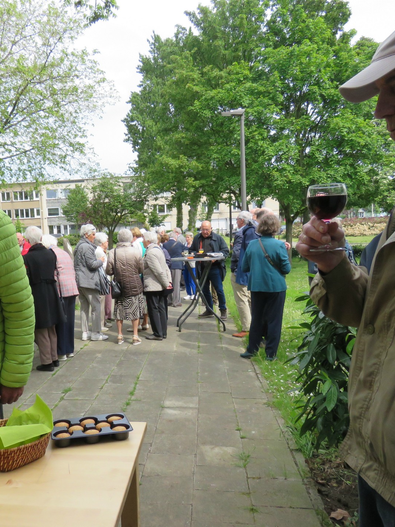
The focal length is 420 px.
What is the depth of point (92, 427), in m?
1.75
